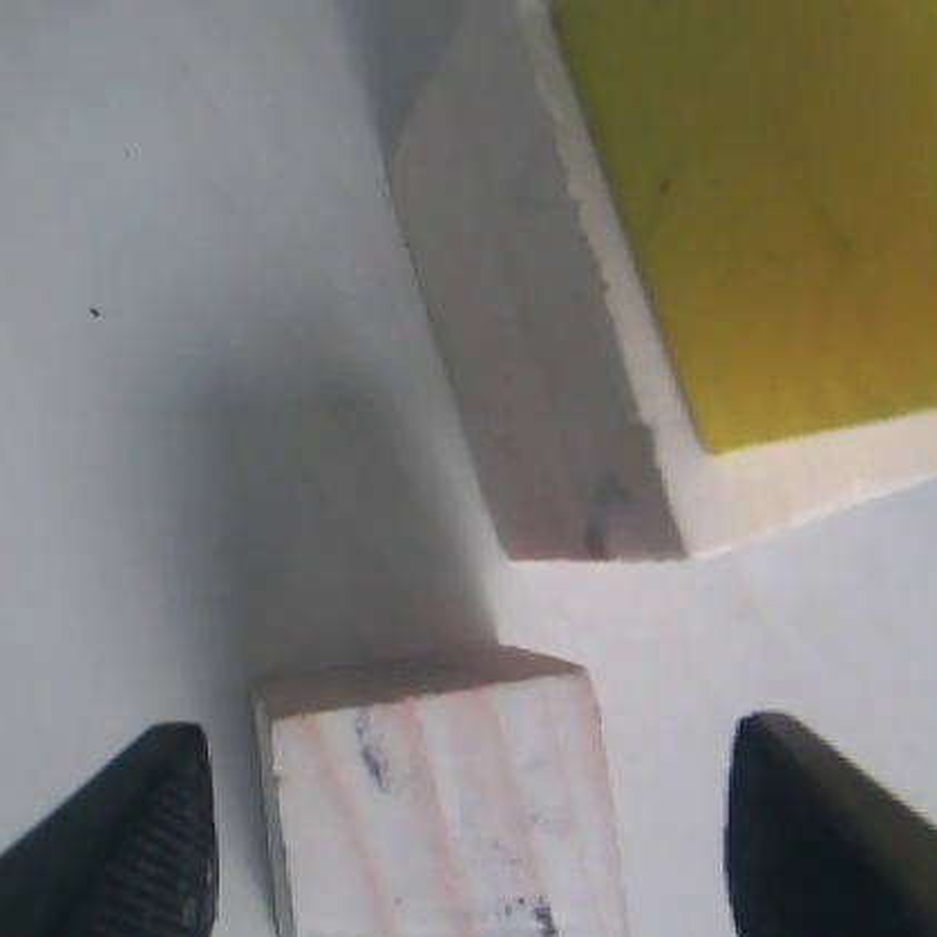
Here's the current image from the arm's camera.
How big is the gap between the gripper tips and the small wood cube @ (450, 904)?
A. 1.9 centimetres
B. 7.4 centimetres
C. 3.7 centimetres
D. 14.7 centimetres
C

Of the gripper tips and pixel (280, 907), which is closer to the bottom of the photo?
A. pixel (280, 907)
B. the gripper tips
A

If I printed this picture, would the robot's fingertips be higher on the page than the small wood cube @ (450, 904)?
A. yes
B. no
A

